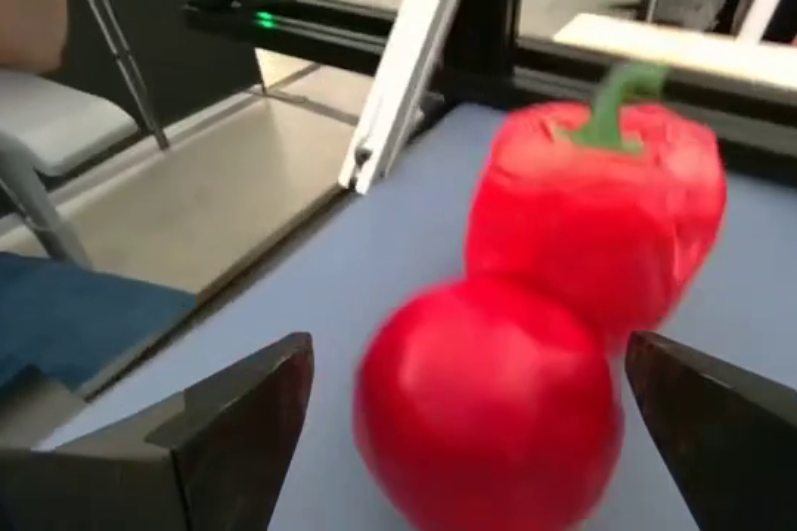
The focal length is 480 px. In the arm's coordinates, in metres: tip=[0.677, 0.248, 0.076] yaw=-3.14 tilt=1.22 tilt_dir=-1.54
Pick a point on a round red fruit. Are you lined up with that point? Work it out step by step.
Round red fruit: pixel (487, 398)
Spot straight below the gripper: (468, 350)
Error right in the picture ≈ 0.003 m
Error up in the picture ≈ -0.016 m
Picture right, in the arm's axes = (cos(yaw), sin(yaw)) = (cos(-3.14), sin(-3.14)) = (-1.000, -0.002)
Picture up, in the arm's axes = (-sin(yaw), cos(yaw)) = (0.002, -1.000)
Move = error right · picture right + error up · picture up = 0.003 · (-1.000, -0.002) + (-0.016) · (0.002, -1.000) = (-0.003, 0.016) m
New position = tip + move = (0.677, 0.248) + (-0.003, 0.016) = (0.674, 0.264) m
Length of the move = √((-0.003)² + 0.016²) = 0.016 m
Lined up (within 0.02 m)? 0.016 < 0.02, so yes
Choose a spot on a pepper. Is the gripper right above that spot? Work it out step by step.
Pepper: pixel (607, 207)
Spot straight below the gripper: (468, 350)
Error right in the picture ≈ 0.034 m
Error up in the picture ≈ 0.024 m
Picture right, in the arm's axes = (cos(yaw), sin(yaw)) = (cos(-3.14), sin(-3.14)) = (-1.000, -0.002)
Picture up, in the arm's axes = (-sin(yaw), cos(yaw)) = (0.002, -1.000)
Move = error right · picture right + error up · picture up = 0.034 · (-1.000, -0.002) + 0.024 · (0.002, -1.000) = (-0.034, -0.024) m
New position = tip + move = (0.677, 0.248) + (-0.034, -0.024) = (0.643, 0.224) m
Length of the move = √((-0.034)² + (-0.024)²) = 0.042 m
Lined up (within 0.02 m)? 0.042 ≥ 0.02, so no
